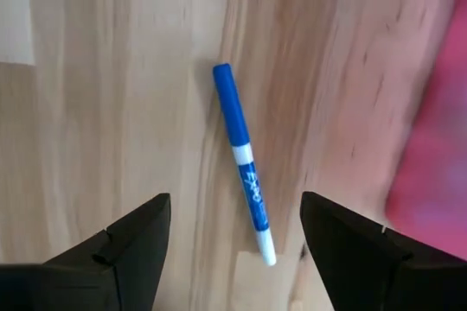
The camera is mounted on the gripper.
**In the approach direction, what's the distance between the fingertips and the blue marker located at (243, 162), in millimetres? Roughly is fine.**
59 mm

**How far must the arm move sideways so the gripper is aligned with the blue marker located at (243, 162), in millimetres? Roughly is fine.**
right: 8 mm

